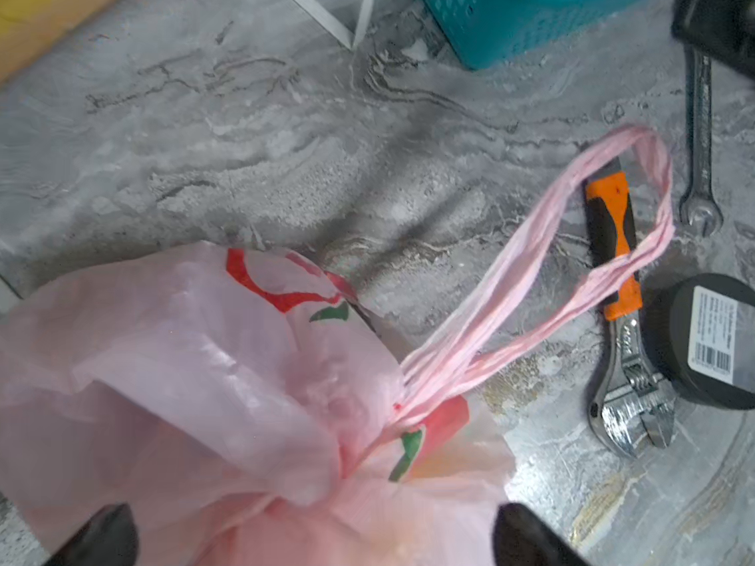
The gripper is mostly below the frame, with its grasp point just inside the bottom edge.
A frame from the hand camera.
Q: Straight-line distance, gripper fingertips to the wrench @ (619, 332)?
a: 5.1 in
b: 2.3 in
c: 24.5 in
d: 11.1 in
A: d
Q: Which way should I jog the tool to line it up with the black tin @ (726, 340), left or right?
a: left
b: right
A: b
Q: What is the remaining forward travel for the fingers to reach the black tin @ (726, 340)?
a: 6.9 in
b: 2.0 in
c: 3.7 in
A: a
